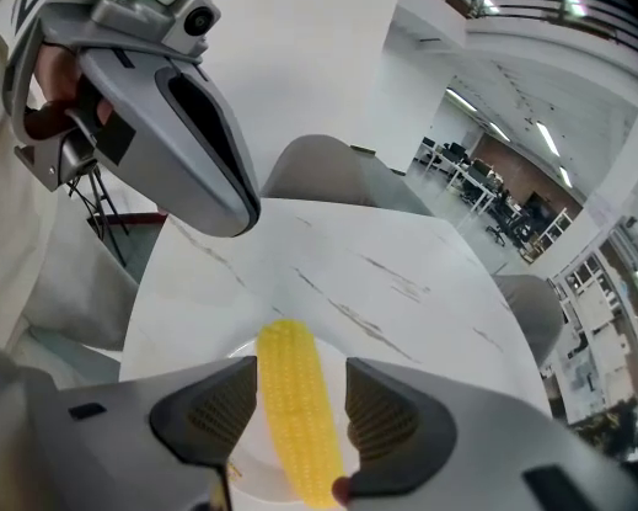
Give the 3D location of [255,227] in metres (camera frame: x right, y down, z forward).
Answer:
(-0.099, -0.045, 0.278)

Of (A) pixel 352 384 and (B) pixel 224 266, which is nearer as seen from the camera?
(A) pixel 352 384

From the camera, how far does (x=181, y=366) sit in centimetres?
12.8

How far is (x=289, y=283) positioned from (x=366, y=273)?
0.12 m

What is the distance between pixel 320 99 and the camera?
110.27 inches

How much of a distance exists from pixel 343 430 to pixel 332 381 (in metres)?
0.05

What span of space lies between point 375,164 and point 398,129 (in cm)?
104.7

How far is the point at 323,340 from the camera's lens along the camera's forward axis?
189 mm

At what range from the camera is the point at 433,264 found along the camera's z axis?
13.47 inches

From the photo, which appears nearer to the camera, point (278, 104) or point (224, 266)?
point (224, 266)

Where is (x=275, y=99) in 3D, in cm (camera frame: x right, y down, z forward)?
(-62.1, -253.2, 247.4)

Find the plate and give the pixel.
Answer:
(255, 459)

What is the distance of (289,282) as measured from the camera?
0.23 m

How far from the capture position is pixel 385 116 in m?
3.41

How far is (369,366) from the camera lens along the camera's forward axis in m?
0.09

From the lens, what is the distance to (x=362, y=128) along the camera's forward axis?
3.56m

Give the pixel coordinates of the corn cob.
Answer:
(300, 409)

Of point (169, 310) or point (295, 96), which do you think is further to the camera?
point (295, 96)

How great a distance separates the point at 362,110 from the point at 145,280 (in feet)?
14.57
